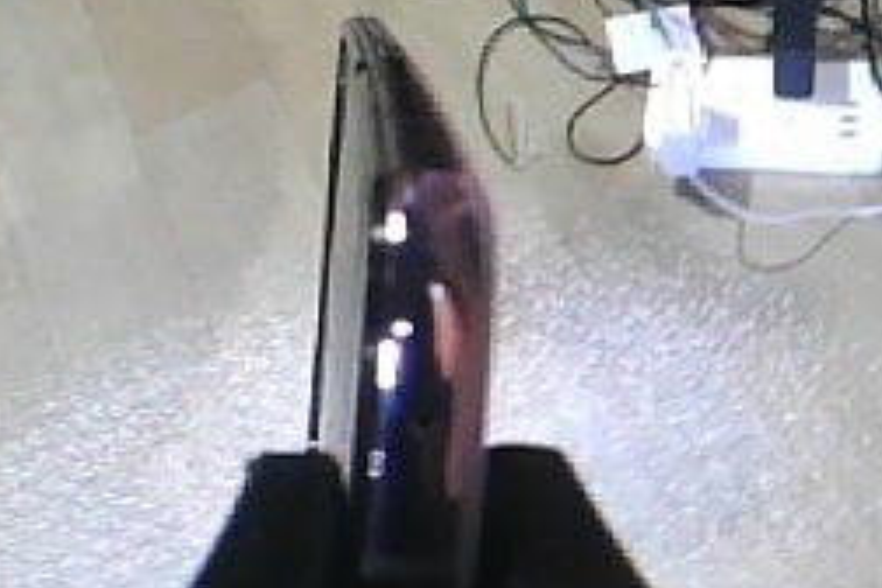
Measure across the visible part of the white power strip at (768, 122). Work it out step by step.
Physical size ~ 8.6 cm
Edge pixels: (768, 61), (768, 169)
Size in the image = 169 - 61 = 108 px
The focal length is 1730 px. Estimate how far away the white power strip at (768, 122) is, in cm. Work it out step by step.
Distance from the camera = focal length * physical size / size in the image = 1730 * 8.6 / 108 = 137.8 cm
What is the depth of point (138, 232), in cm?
140.8
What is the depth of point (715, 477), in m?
1.208
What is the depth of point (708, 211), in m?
1.323
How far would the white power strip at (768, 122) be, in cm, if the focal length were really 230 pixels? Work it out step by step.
Distance from the camera = focal length * physical size / size in the image = 230 * 8.6 / 108 = 18.3 cm
